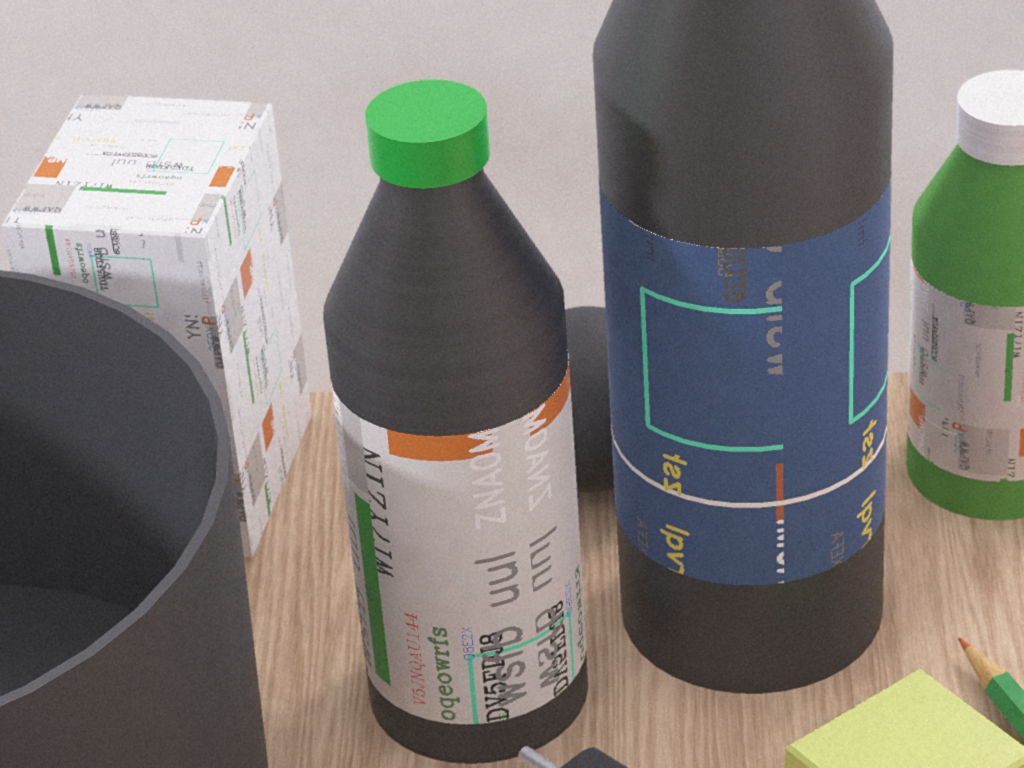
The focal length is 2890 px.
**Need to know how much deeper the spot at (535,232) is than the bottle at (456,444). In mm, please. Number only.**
421

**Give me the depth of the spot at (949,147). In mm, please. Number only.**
1120

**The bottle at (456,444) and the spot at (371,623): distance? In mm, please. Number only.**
77

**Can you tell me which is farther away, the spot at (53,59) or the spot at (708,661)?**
spot at (53,59)

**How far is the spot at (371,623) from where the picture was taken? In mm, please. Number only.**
782

